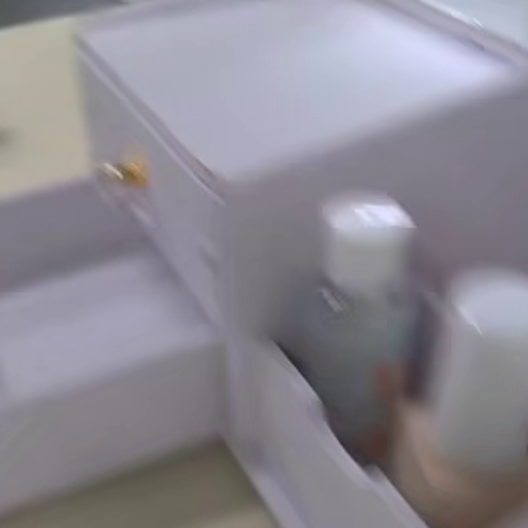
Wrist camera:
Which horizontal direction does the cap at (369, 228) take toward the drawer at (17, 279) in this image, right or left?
left
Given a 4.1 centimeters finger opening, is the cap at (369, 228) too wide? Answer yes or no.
no
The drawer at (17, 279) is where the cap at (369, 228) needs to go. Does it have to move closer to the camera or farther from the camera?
farther
